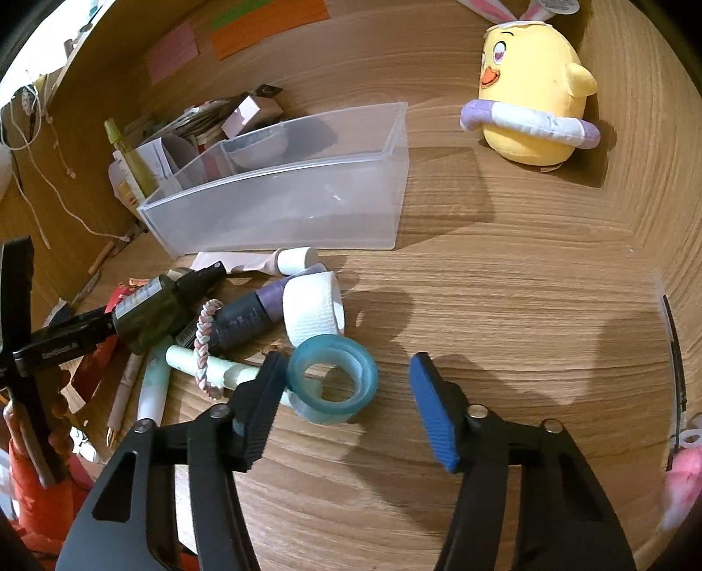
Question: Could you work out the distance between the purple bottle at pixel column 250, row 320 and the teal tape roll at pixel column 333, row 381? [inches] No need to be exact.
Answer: 2in

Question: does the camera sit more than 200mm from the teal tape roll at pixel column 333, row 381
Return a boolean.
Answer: false

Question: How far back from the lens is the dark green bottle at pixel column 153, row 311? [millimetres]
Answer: 147mm

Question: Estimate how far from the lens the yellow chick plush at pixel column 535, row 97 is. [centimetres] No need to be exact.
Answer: 15cm

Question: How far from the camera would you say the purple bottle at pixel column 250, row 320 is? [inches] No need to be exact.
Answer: 6in

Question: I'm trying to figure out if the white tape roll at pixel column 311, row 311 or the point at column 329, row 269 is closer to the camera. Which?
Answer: the white tape roll at pixel column 311, row 311

